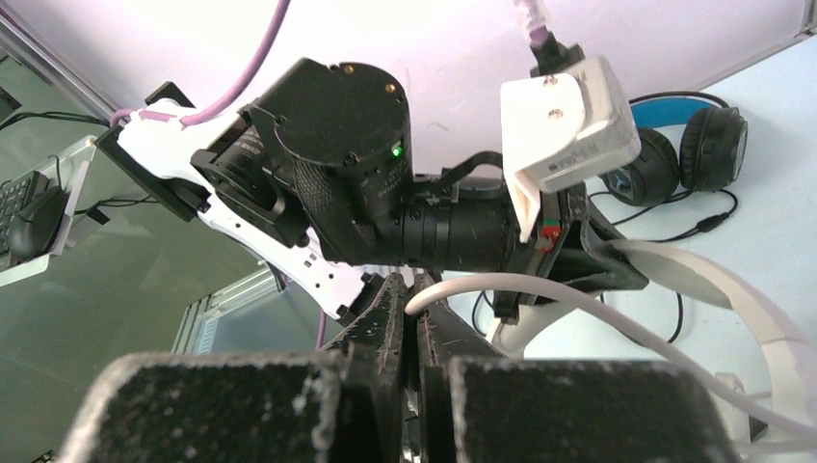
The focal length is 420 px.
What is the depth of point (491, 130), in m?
0.727
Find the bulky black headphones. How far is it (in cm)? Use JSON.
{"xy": [642, 183], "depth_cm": 49.9}
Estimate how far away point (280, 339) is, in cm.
73.4
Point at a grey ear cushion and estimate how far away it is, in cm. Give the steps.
Pixel: (690, 140)
Edges: (686, 188), (699, 110)
Apparent span = √((699 - 686)² + (188 - 110)²) = 79 px
Actual span ≈ 9.2 cm
Depth = focal length × actual span / apparent span = 420 × 9.2 / 79 = 48.9 cm
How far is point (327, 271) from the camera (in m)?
0.471
